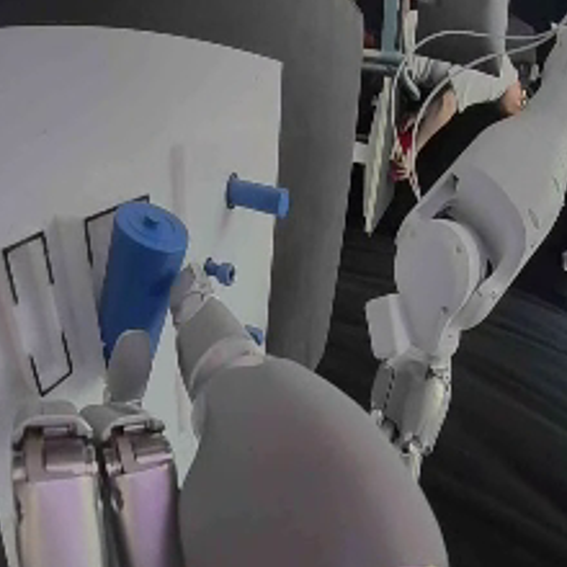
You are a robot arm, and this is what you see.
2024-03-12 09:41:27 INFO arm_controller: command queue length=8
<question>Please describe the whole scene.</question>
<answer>A robot hand with grey fingertips is over a white surface that has black outlined markings and several blue parts on it. On the right is a white robot arm with a jointed hand, in front of dark fabric. Part of a person and some white cables can be seen in the background.</answer>
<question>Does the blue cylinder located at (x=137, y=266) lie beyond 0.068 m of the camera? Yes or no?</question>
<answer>Yes</answer>
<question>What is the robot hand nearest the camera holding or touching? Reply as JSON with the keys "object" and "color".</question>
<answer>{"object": "cylinder", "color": "blue"}</answer>
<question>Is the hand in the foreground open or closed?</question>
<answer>Partly closed</answer>
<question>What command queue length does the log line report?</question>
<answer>The log line reports a command queue length of 8.</answer>
